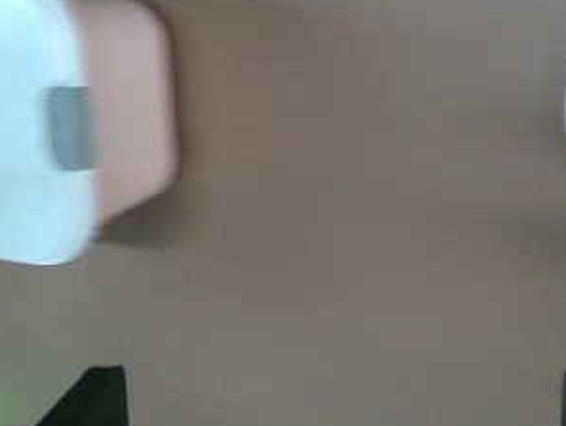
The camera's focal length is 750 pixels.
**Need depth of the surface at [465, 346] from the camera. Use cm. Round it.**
63

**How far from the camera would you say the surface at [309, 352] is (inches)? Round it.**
28

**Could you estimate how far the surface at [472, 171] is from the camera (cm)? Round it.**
59

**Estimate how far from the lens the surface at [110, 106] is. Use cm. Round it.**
64

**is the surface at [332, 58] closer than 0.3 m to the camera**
no

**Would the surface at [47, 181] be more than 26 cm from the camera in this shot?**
yes

